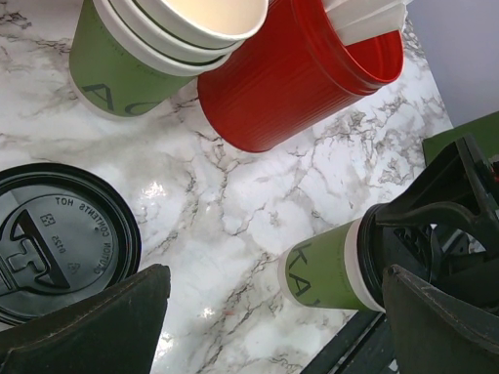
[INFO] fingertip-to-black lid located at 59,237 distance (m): 0.147
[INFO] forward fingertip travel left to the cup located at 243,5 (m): 0.151
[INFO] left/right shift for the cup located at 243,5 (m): left by 0.020
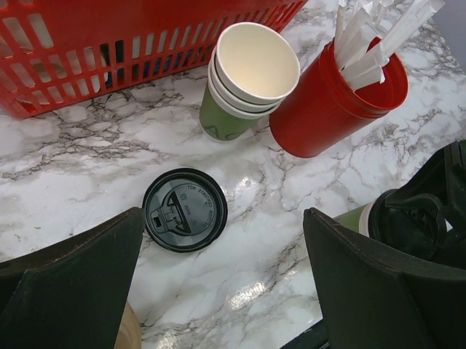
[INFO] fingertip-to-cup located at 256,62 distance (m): 0.199
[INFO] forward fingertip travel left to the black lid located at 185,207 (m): 0.097
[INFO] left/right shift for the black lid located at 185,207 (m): left by 0.049
